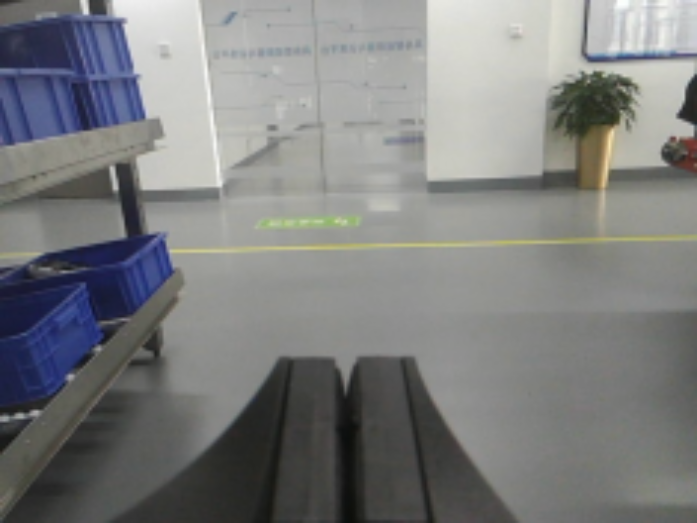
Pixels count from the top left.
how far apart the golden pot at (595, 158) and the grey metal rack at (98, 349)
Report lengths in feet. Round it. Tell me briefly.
Approximately 13ft.
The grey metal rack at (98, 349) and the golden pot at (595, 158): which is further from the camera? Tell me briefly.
The golden pot, by depth.
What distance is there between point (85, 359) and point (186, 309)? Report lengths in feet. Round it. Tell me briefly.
Estimated: 3ft.
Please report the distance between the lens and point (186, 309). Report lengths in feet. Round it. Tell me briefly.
About 8ft from the camera.
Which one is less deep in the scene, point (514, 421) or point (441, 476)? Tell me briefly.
Should be point (441, 476).
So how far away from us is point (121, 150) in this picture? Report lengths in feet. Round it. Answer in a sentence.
It's about 5ft away.
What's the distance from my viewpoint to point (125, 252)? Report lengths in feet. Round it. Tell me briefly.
Depth: 6ft.
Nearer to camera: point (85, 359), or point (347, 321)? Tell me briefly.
Point (85, 359), I think.
